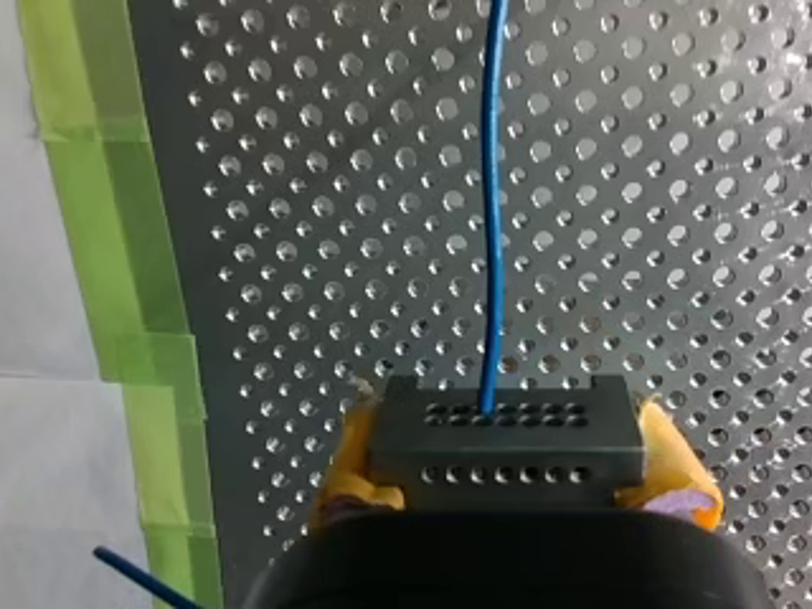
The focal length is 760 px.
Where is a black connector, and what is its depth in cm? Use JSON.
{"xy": [506, 430], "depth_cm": 12.0}
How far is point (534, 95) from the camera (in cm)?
32.8
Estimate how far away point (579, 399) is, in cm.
12.7
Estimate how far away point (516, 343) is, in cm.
36.2
